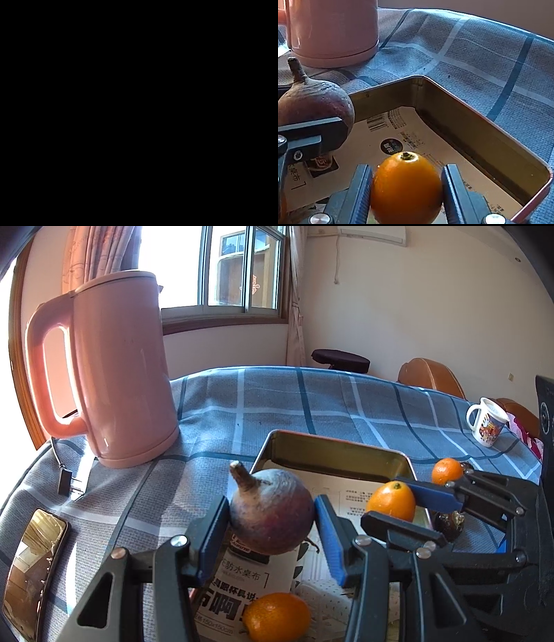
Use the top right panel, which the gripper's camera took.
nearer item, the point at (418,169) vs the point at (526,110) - the point at (418,169)
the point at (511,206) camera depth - 0.170 m
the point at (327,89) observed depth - 0.144 m
